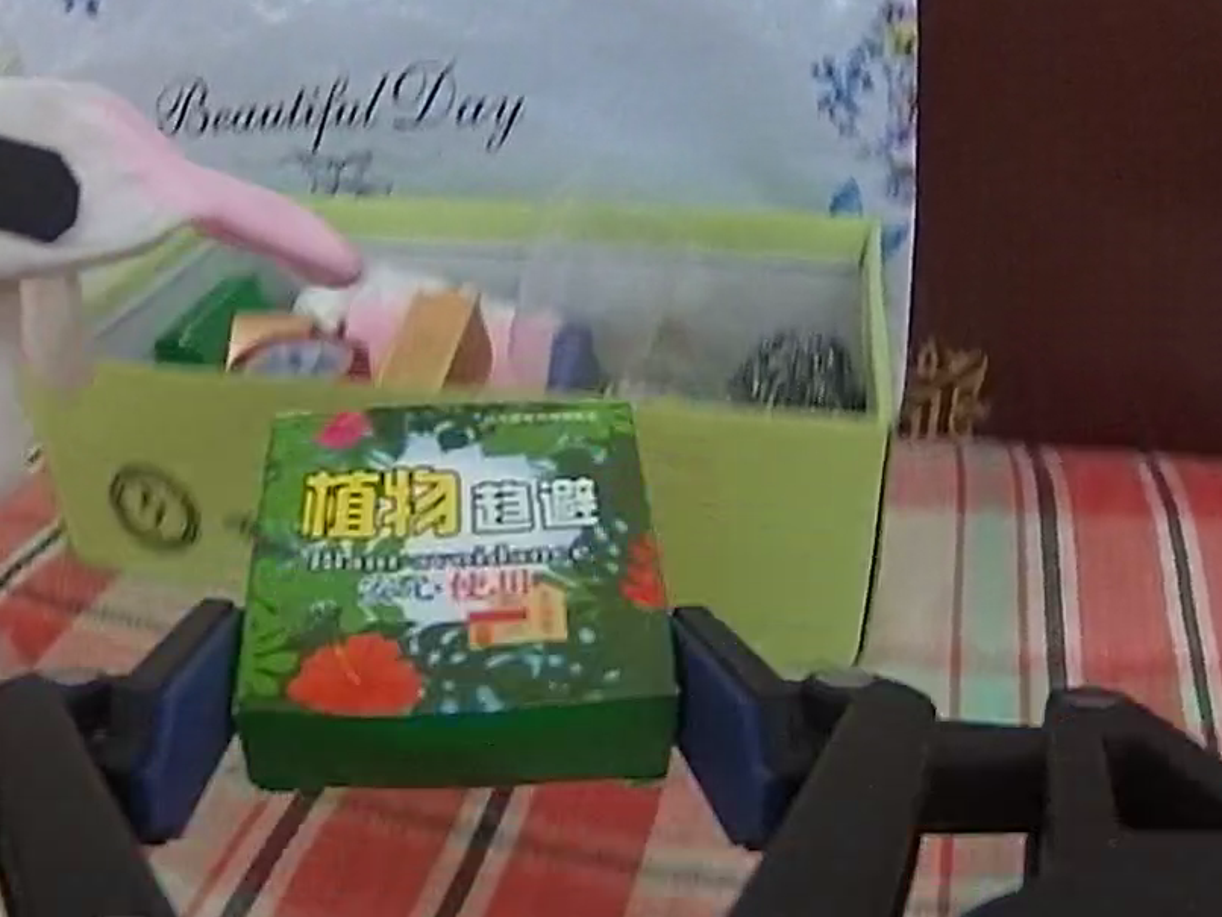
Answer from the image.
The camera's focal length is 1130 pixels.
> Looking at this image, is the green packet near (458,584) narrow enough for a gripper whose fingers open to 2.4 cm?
nope
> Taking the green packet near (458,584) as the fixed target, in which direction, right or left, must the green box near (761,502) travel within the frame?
left
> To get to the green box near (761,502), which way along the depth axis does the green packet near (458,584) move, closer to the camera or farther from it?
farther
